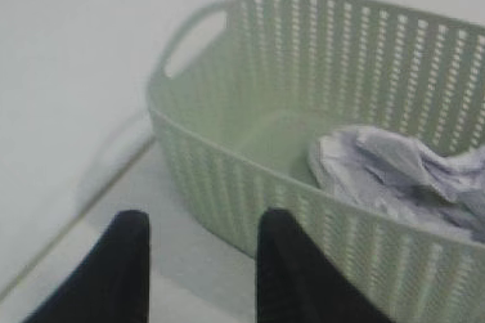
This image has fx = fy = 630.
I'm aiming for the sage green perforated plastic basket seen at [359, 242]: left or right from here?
Right
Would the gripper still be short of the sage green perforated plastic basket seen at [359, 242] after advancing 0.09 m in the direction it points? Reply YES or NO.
YES
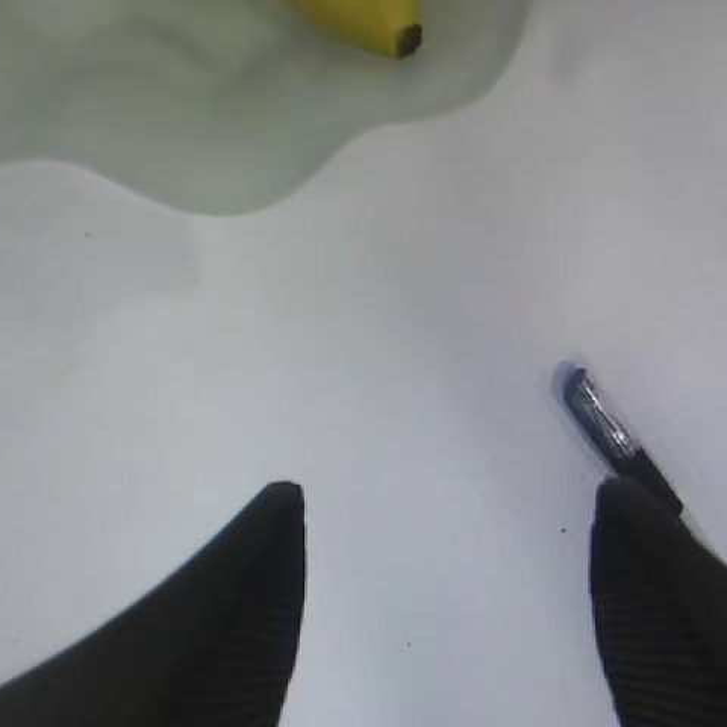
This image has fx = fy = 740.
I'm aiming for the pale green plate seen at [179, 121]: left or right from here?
Left
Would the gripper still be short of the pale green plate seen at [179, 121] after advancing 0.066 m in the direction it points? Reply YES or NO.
YES
